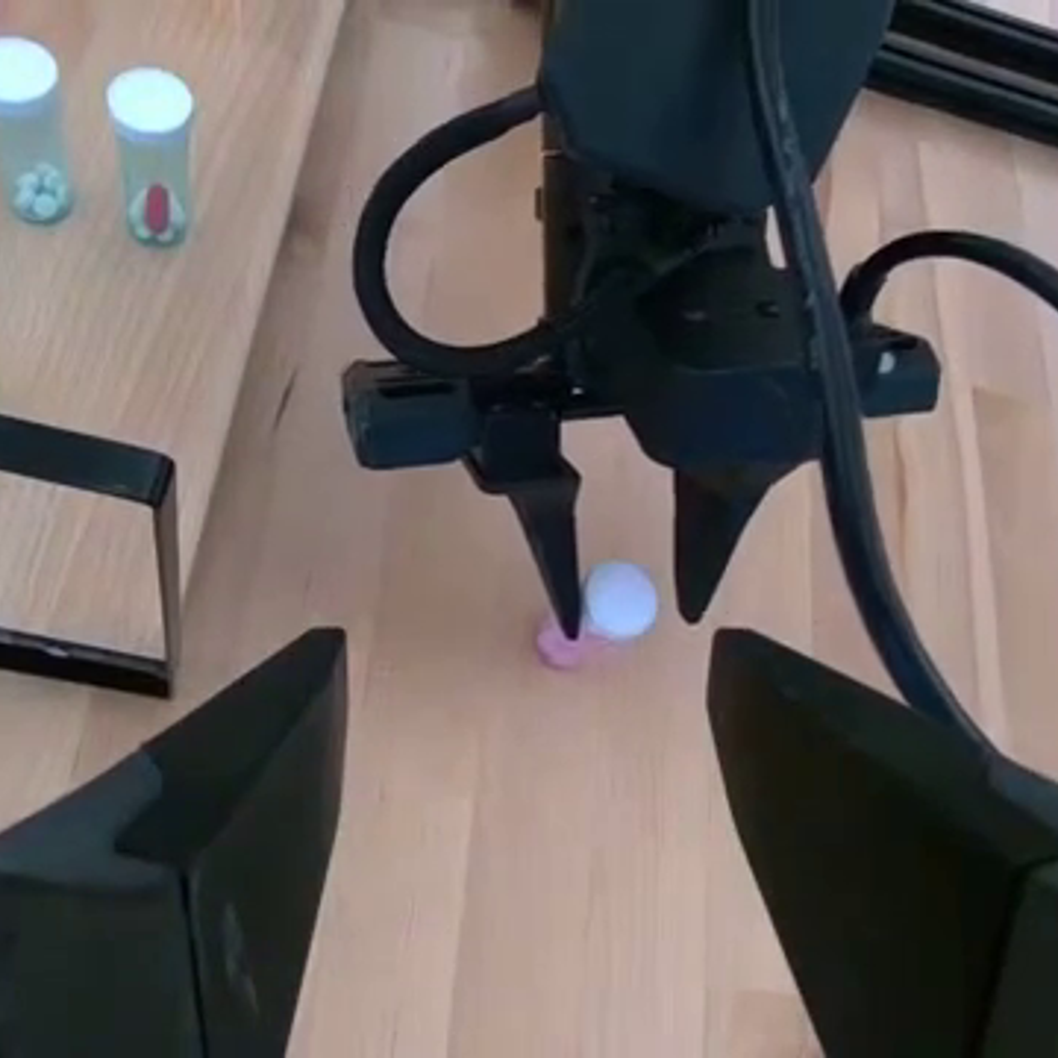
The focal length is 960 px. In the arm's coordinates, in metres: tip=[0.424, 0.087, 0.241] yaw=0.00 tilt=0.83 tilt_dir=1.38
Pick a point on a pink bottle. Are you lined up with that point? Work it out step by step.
Pink bottle: pixel (598, 612)
Where the gripper would land, going straight down: (326, 883)
Error right in the picture ~ 0.080 m
Error up in the picture ~ 0.083 m
Picture right, in the arm's axes = (cos(yaw), sin(yaw)) = (cos(0.00), sin(0.00)) = (1.000, 0.000)
Picture up, in the arm's axes = (-sin(yaw), cos(yaw)) = (0.000, 1.000)
Move = error right * picture right + error up * picture up = 0.080 * (1.000, 0.000) + 0.083 * (0.000, 1.000) = (0.080, 0.083) m
Goal = tip + move = (0.424, 0.087) + (0.080, 0.083) = (0.504, 0.170) m
Length of the move = sqrt(0.080**2 + 0.083**2) = 0.115 m
Lined up (within 0.02 m)? 0.115 >= 0.02, so no
